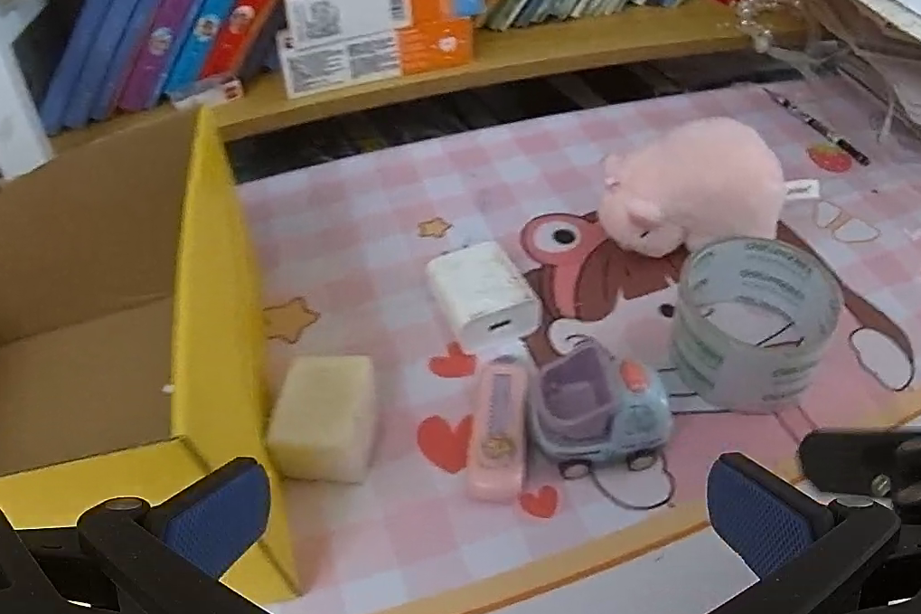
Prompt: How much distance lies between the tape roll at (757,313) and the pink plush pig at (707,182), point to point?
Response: around 7.8 centimetres

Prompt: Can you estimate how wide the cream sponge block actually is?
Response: around 4.6 centimetres

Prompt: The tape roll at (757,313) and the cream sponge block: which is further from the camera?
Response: the tape roll

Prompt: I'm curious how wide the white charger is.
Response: around 4.5 centimetres

